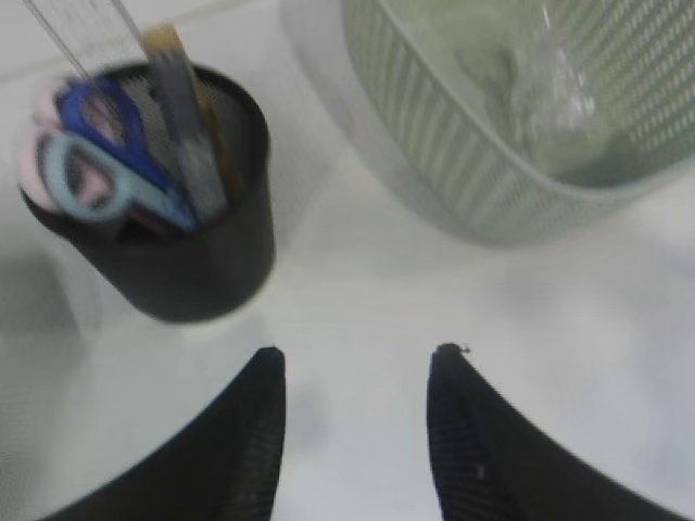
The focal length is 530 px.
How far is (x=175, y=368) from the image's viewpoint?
0.831 feet

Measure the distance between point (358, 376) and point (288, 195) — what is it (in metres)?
0.106

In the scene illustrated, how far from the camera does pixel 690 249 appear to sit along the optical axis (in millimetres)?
303

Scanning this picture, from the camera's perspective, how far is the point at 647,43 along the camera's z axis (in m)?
0.294

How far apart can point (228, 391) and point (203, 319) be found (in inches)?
6.39

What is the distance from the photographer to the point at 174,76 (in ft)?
0.589

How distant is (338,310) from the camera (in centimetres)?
27.2

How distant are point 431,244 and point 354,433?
107 mm

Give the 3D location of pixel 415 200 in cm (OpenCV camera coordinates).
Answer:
(3.9, -2.4, 30.3)

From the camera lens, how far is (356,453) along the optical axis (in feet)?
0.798

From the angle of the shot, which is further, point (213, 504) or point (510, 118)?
point (510, 118)

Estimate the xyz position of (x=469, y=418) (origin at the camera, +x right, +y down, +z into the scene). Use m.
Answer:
(0.020, 0.028, 0.087)

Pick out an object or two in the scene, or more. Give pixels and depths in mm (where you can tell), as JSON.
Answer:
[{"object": "holder", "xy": [206, 271], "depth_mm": 197}, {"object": "clear ruler", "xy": [92, 33]}, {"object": "blue-handled scissors", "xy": [103, 163], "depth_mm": 179}, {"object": "brownish stick", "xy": [163, 41], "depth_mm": 180}]

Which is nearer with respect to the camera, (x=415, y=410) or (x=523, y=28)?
(x=415, y=410)

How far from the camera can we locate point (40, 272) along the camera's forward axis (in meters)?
0.268

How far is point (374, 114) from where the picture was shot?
0.327m

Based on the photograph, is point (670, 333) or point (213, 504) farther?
point (670, 333)

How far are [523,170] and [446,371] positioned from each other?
0.408 feet
